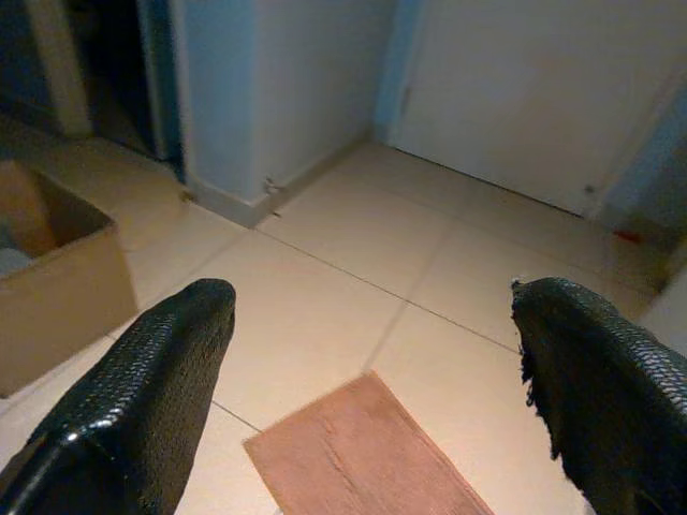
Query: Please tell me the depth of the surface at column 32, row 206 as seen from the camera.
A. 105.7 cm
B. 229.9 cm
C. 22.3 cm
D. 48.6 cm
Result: A
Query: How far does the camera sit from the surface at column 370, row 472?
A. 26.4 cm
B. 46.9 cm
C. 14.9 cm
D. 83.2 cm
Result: D
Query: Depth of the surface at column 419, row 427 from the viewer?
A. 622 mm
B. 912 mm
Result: B
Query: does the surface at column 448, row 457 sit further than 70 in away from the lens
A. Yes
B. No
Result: B
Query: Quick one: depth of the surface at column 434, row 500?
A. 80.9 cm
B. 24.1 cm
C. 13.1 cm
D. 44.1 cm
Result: A
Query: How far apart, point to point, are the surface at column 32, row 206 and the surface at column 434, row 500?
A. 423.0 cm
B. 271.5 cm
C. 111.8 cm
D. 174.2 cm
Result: C
